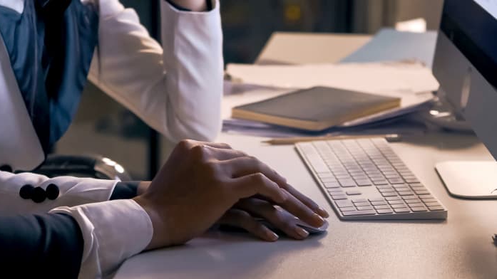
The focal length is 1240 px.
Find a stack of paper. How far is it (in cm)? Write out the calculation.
Position in the image: (339, 77)
Edges: (227, 97), (437, 84)
Apparent size = sqrt((437 - 227)^2 + (97 - 84)^2) = 210 px
Real size: about 32.6 cm
Distance from the camera = focal length * real size / apparent size = 1240 * 32.6 / 210 = 192.5 cm
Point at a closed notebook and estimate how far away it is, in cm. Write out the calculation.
Position in the image: (316, 107)
Edges: (232, 113), (400, 102)
Apparent size = sqrt((400 - 232)^2 + (113 - 102)^2) = 168 px
Real size: about 22.9 cm
Distance from the camera = focal length * real size / apparent size = 1240 * 22.9 / 168 = 169.0 cm
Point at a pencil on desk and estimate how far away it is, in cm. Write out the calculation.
Position in the image: (330, 138)
Edges: (263, 141), (400, 135)
Apparent size = sqrt((400 - 263)^2 + (141 - 135)^2) = 137 px
Real size: about 17.4 cm
Distance from the camera = focal length * real size / apparent size = 1240 * 17.4 / 137 = 157.5 cm
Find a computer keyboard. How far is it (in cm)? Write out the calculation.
Position in the image: (368, 181)
Edges: (295, 145), (446, 216)
Apparent size = sqrt((446 - 295)^2 + (216 - 145)^2) = 167 px
Real size: about 18.4 cm
Distance from the camera = focal length * real size / apparent size = 1240 * 18.4 / 167 = 136.6 cm
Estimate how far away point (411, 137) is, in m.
1.59
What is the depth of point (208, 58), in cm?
165.5
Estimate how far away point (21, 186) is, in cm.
130.3
